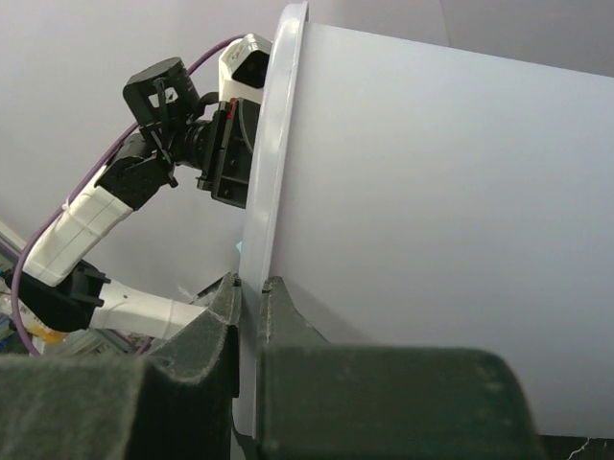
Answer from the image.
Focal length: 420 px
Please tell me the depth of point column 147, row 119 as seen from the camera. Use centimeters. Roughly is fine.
43 cm.
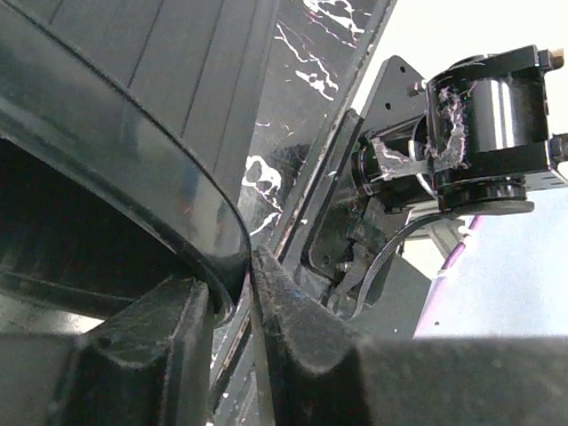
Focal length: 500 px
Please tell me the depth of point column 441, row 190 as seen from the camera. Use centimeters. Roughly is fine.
30 cm.
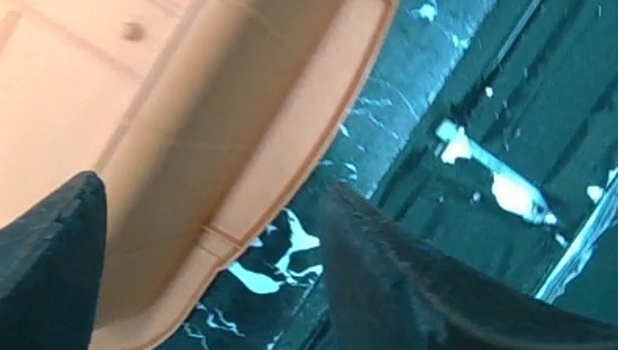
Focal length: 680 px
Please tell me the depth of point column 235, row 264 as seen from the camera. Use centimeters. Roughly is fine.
29 cm.
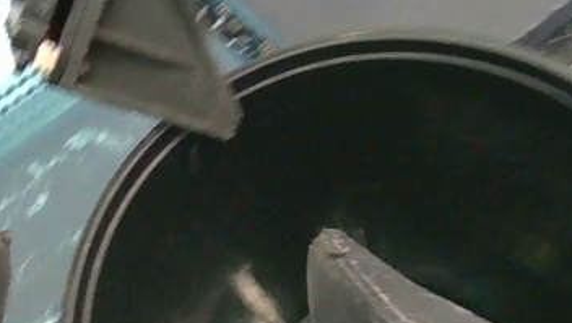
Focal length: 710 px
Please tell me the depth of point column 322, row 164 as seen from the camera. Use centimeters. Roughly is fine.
34 cm.
